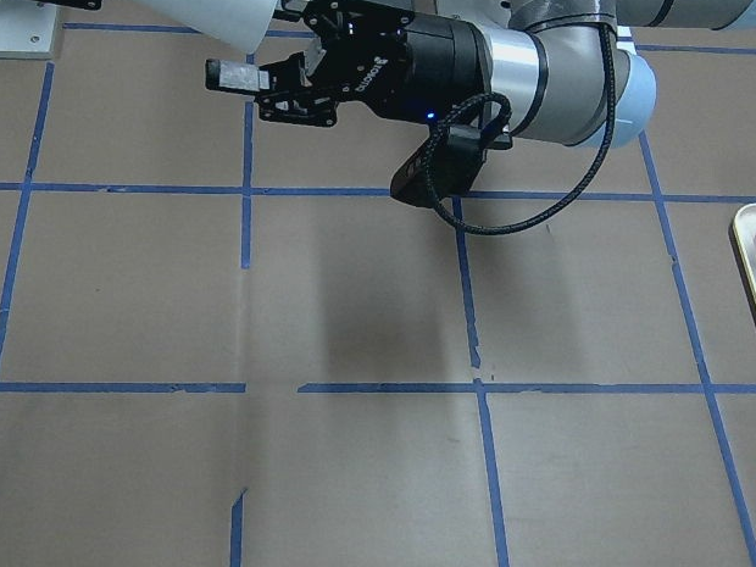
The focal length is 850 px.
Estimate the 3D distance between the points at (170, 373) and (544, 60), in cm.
47.7
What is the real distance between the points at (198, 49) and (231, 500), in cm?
56.9
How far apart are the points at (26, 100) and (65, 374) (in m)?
0.37
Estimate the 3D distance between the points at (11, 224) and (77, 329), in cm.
15.4
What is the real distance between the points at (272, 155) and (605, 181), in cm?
39.2
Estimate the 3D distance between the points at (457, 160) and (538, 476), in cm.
41.3
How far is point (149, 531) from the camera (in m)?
0.78
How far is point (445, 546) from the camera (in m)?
0.78
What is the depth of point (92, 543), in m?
0.77
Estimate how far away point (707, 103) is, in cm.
106.7
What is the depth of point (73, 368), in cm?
85.6
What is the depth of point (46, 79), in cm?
103.7
